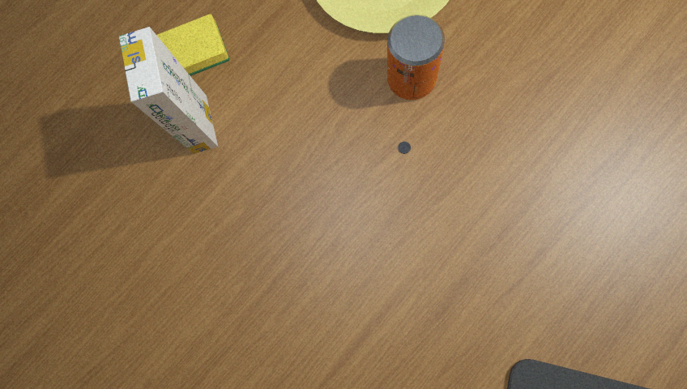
Relative to the camera, point (450, 44) is deeper than the box at (166, 91) by 174 mm.
Going straight from the sponge at (196, 44) to the box at (166, 91) covers 211 mm.
The distance separating point (168, 327) and the can at (414, 56) is roughly 494 mm.
Of the two, the can at (414, 56) and the sponge at (196, 44), the one nearest the camera is the can.
Point (450, 316) sits 633 mm from the camera.
Looking through the camera, point (365, 364) is about 628 mm away.
The actual distance between point (133, 74) and point (450, 316) is close to 496 mm.
